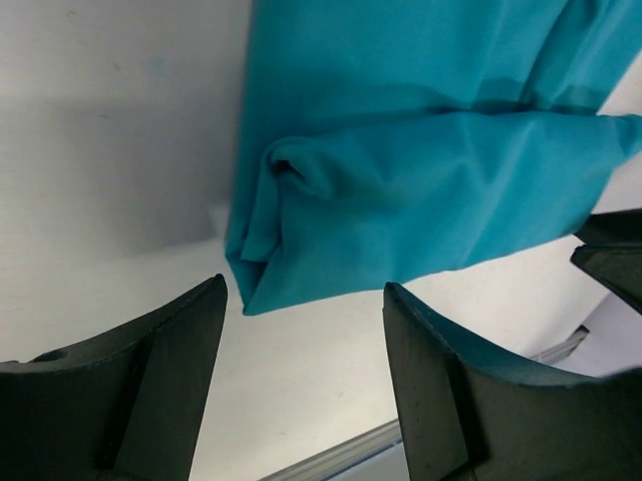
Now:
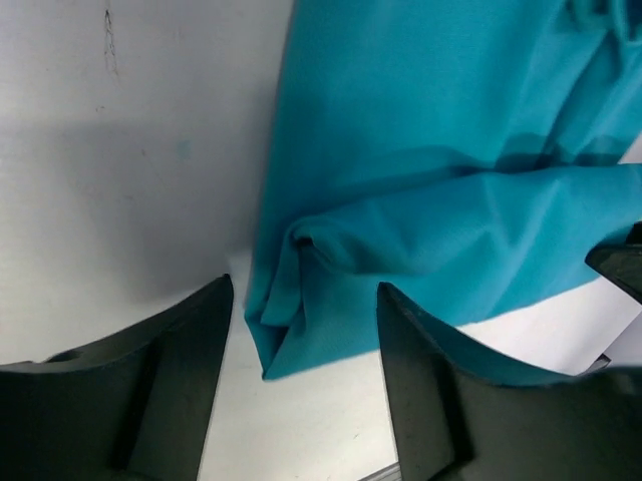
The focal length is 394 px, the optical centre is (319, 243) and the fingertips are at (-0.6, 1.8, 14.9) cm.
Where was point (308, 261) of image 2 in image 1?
[287, 189]
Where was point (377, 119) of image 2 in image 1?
[353, 51]
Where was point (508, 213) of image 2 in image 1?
[483, 151]
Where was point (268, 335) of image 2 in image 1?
[248, 269]
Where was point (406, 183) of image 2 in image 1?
[384, 122]
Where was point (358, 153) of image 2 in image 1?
[334, 86]
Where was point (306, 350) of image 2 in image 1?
[285, 281]
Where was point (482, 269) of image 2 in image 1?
[458, 206]
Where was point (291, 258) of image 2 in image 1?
[269, 186]
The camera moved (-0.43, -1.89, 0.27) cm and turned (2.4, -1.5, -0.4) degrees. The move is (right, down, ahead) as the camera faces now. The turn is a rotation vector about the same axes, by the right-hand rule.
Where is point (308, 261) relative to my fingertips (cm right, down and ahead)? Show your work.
In image 1: (287, 189)
Lens distortion: small
Without the rotation = (287, 189) rotated by (-2.4, 1.5, 0.4) degrees = (298, 206)
Disparity in y = 206 - 261 = -55 px
Pixels from centre = 206 - 243 = -37 px
Depth = (focal length * move down - pixels from centre * move ahead) / disparity = (394 * (-1.89) - (-37) * 0.27) / (-55) = (-744.66 - (-9.99)) / (-55) = -734.67 / (-55) = 13.4 cm
Right of the camera = (x - centre x) * depth / focal length = (308 - 319) * 13.4 / 394 = -0.4 cm
Down from the camera = (y - centre y) * depth / focal length = (261 - 243) * 13.4 / 394 = 0.6 cm
From the fingertips = (right, down, depth) - fingertips = (-0.4, 0.6, 13.4) - (-0.6, 1.8, 14.9) = (0.2, -1.2, -1.5) cm
If I closed now, would that point be between the fingertips? no
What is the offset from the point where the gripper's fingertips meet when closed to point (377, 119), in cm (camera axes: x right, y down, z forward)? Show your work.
In image 1: (353, 51)
Lens distortion: small
Without the rotation = (353, 51) rotated by (-2.4, 1.5, 0.4) degrees = (364, 71)
Disparity in y = 71 - 119 = -48 px
Pixels from centre = 71 - 243 = -172 px
Depth = (focal length * move down - pixels from centre * move ahead) / disparity = (394 * (-1.89) - (-172) * 0.27) / (-48) = (-744.66 - (-46.44)) / (-48) = -698.22 / (-48) = 14.5 cm
Right of the camera = (x - centre x) * depth / focal length = (377 - 319) * 14.5 / 394 = 2.1 cm
Down from the camera = (y - centre y) * depth / focal length = (119 - 243) * 14.5 / 394 = -4.6 cm
From the fingertips = (right, down, depth) - fingertips = (2.1, -4.6, 14.5) - (-0.6, 1.8, 14.9) = (2.7, -6.4, -0.4) cm
If I closed now, would that point be between the fingertips? no
